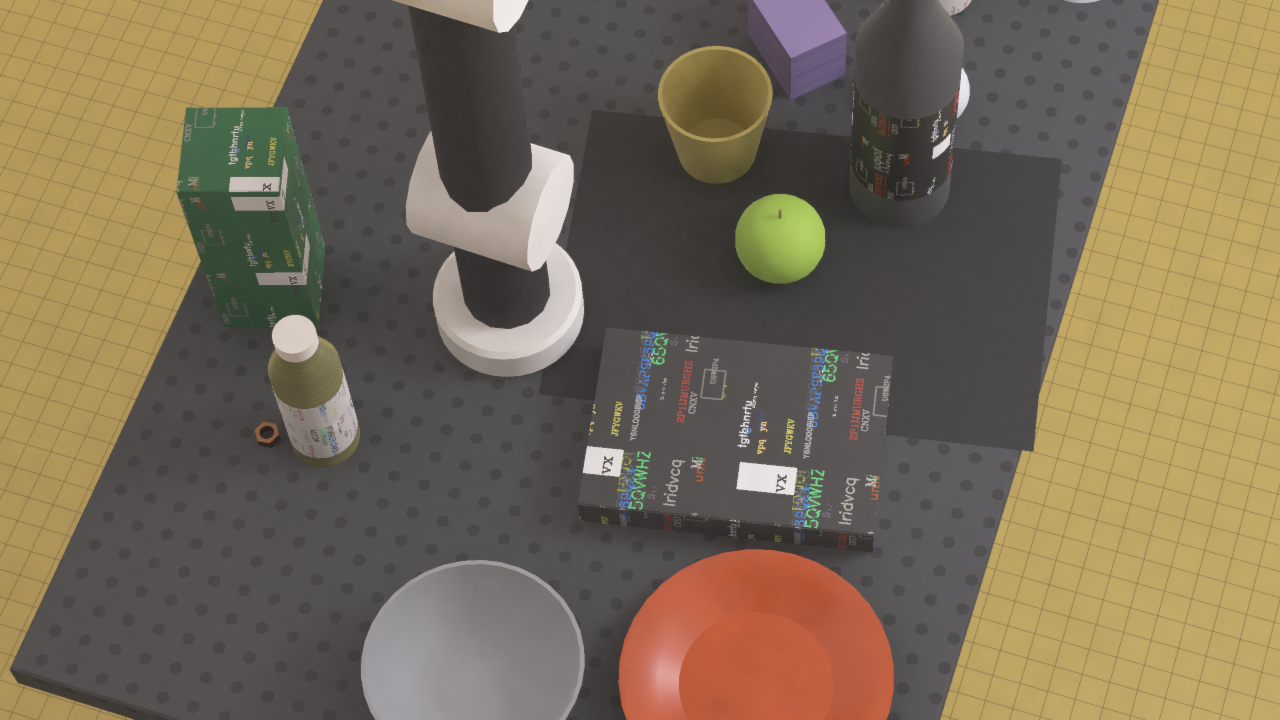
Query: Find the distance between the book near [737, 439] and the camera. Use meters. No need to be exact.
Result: Approximately 2.0 m
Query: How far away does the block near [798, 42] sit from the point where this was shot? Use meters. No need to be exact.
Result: Approximately 2.1 m
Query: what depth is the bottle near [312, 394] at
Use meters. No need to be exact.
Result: Approximately 2.0 m
